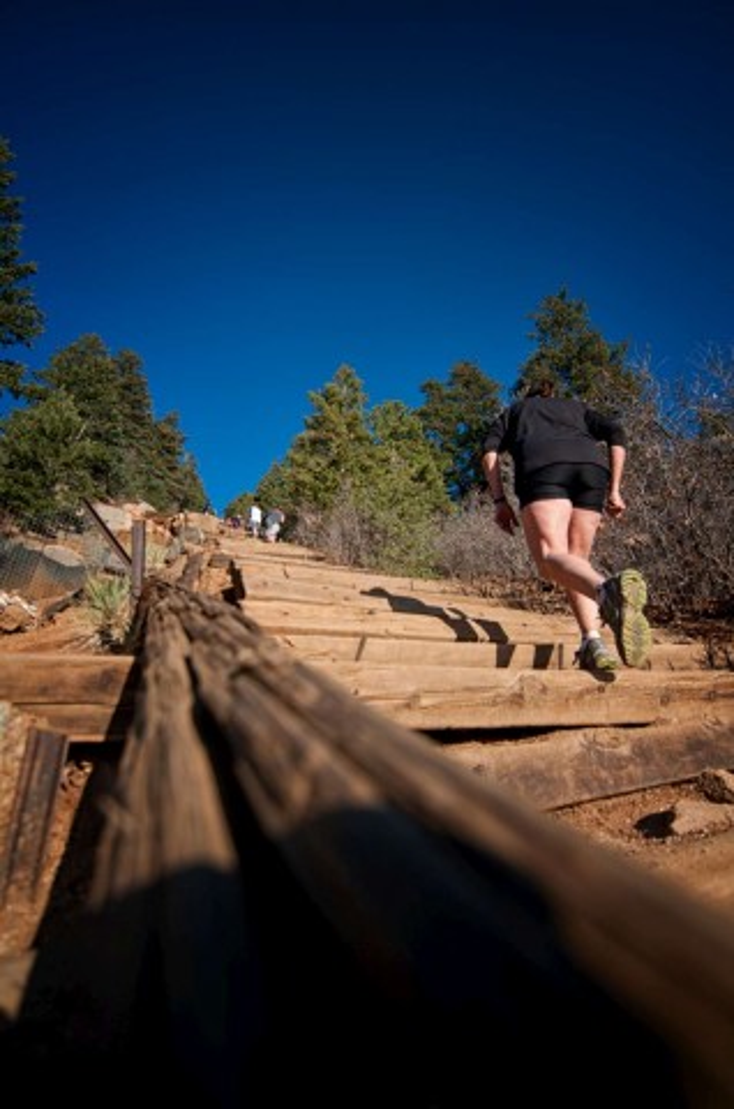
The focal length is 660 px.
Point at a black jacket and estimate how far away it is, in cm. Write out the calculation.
Pixel: (552, 433)
Edge pixels: (485, 437), (624, 433)
Span in the image = sqrt((624 - 485)^2 + (437 - 433)^2) = 139 px
Actual span: about 63.1 cm
Depth = focal length * actual span / span in the image = 660 * 63.1 / 139 = 299.6 cm
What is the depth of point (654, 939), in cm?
73.3
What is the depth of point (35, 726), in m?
2.051
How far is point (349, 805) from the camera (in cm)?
87.8
